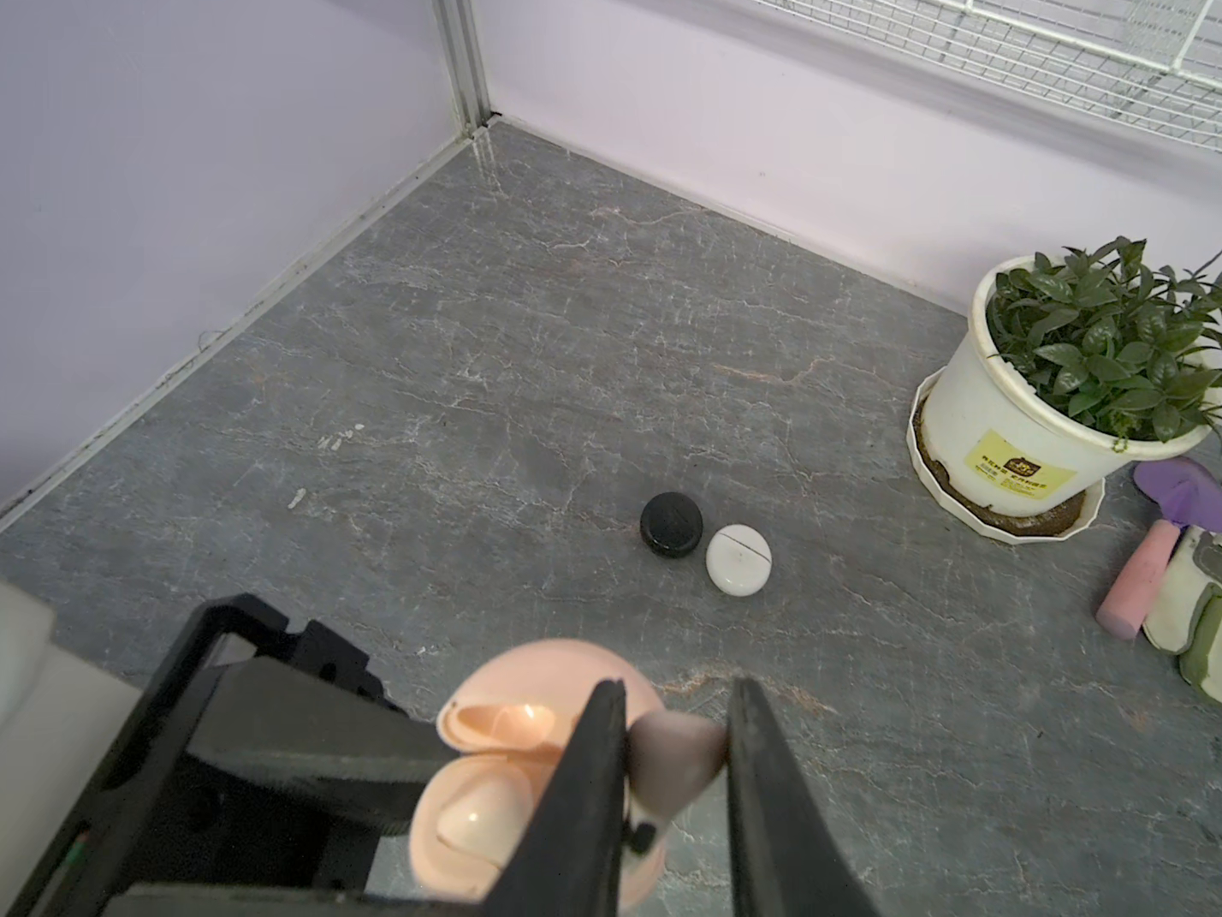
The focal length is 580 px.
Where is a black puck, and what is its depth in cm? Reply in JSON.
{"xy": [673, 522], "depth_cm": 45.5}
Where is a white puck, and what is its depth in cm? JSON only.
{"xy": [741, 555], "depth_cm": 44.2}
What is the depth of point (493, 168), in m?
0.70
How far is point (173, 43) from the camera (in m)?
0.46
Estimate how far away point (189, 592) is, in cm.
41.5
